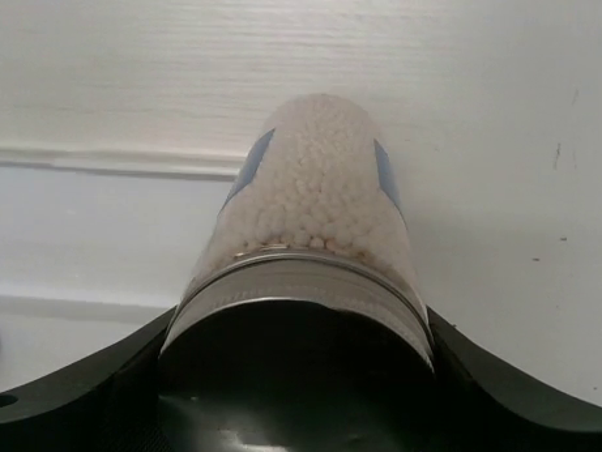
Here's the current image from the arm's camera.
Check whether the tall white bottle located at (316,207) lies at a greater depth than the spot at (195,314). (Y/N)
Y.
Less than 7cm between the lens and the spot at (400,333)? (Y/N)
N.
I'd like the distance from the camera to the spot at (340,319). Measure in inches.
3.7in.
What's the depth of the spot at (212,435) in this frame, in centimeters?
10.2cm.
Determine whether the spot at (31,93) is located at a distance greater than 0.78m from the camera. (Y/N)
N.
